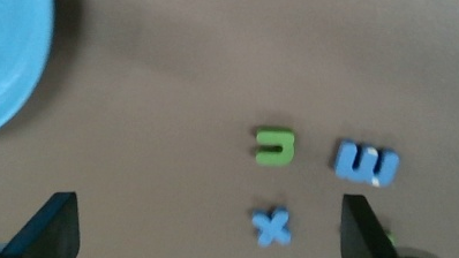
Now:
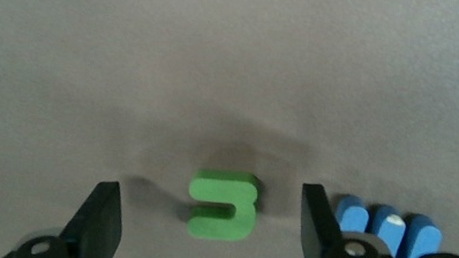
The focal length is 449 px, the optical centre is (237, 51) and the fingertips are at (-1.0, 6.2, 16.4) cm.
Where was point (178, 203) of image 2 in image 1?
[249, 144]
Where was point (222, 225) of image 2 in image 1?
[275, 157]
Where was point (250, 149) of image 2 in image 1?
[289, 115]
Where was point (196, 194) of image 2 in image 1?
[260, 140]
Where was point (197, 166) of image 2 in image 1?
[260, 125]
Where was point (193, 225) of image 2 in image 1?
[258, 157]
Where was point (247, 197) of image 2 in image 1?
[289, 141]
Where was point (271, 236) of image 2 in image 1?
[303, 162]
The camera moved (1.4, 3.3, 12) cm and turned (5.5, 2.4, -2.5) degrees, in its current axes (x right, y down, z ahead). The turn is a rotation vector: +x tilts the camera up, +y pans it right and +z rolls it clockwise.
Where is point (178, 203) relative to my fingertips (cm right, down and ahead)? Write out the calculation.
In image 1: (249, 144)
Lens distortion: small
Without the rotation = (249, 144) rotated by (-5.5, -2.4, 2.5) degrees = (225, 190)
Shift in x = 225 - 178 = 47 px
Pixels from centre = 225 - 237 = -12 px
Depth = (focal length * move right - pixels from centre * move ahead) / shift = (449 * 1.4 - (-12) * 12) / 47 = (628.6 - (-144)) / 47 = 772.6 / 47 = 16.4 cm
Right of the camera = (x - centre x) * depth / focal length = (178 - 237) * 16.4 / 449 = -2.2 cm
Down from the camera = (y - centre y) * depth / focal length = (203 - 51) * 16.4 / 449 = 5.6 cm
Offset = (right, down, depth) - fingertips = (-2.2, 5.6, 16.4) - (-1.0, 6.2, 16.4) = (-1.2, -0.6, 0.0) cm
Would closing now pinch that exact spot? yes
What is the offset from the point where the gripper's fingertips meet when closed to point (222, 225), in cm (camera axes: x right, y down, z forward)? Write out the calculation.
In image 1: (275, 157)
Lens distortion: small
Without the rotation = (275, 157) rotated by (-5.5, -2.4, 2.5) degrees = (251, 205)
Shift in x = 251 - 222 = 29 px
Pixels from centre = 251 - 237 = 14 px
Depth = (focal length * move right - pixels from centre * move ahead) / shift = (449 * 1.4 - 14 * 12) / 29 = (628.6 - 168) / 29 = 460.6 / 29 = 15.9 cm
Right of the camera = (x - centre x) * depth / focal length = (222 - 237) * 15.9 / 449 = -0.5 cm
Down from the camera = (y - centre y) * depth / focal length = (225 - 51) * 15.9 / 449 = 6.2 cm
Offset = (right, down, depth) - fingertips = (-0.5, 6.2, 15.9) - (-1.0, 6.2, 16.4) = (0.5, 0.0, -0.5) cm
Would closing now pinch that exact spot? yes
